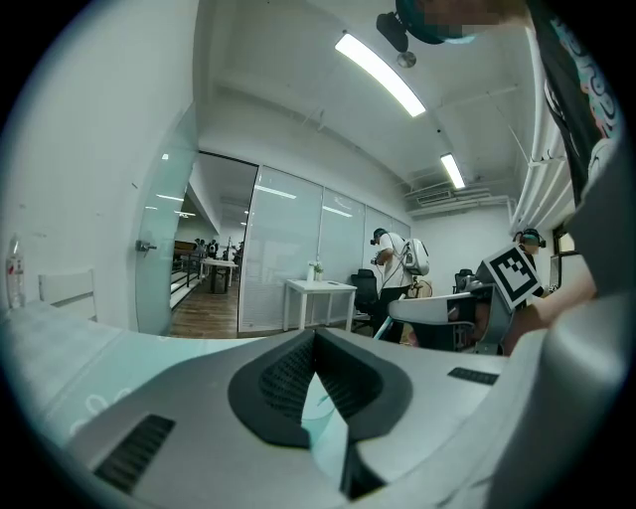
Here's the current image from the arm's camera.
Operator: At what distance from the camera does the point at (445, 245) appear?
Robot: That's 3.49 metres.
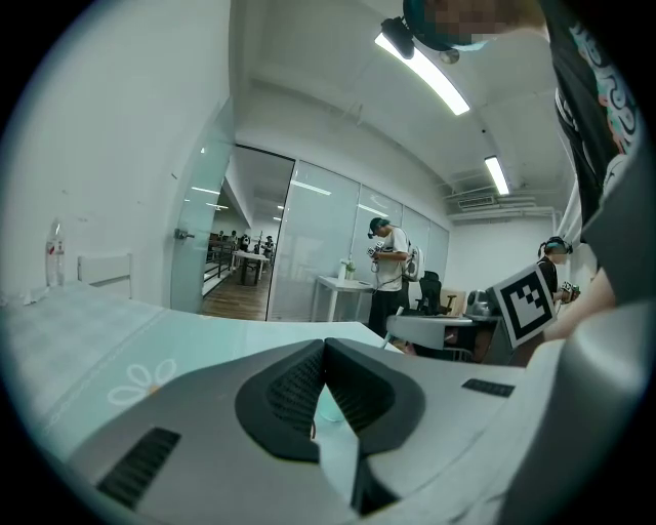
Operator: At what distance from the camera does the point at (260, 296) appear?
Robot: That's 2.94 metres.
